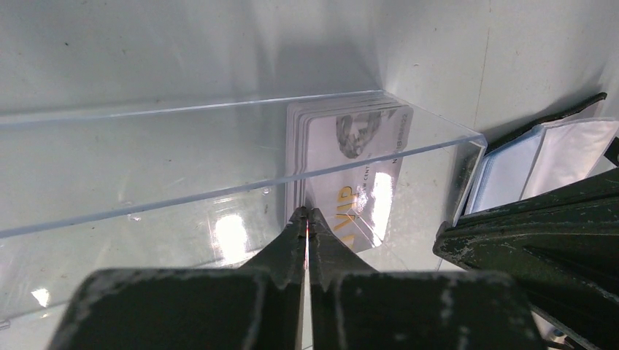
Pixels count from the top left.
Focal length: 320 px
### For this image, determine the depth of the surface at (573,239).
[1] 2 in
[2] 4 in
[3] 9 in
2

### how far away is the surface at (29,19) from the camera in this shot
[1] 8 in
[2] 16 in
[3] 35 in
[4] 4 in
4

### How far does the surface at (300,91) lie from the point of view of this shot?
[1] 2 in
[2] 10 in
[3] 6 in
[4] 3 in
3

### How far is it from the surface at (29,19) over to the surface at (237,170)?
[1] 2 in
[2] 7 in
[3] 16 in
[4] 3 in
4

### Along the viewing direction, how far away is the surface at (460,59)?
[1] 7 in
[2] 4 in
1

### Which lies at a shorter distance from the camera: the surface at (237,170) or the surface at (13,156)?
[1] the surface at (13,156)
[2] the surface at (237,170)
1

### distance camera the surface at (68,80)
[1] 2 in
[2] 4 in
2

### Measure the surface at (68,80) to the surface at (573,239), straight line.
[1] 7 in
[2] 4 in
1

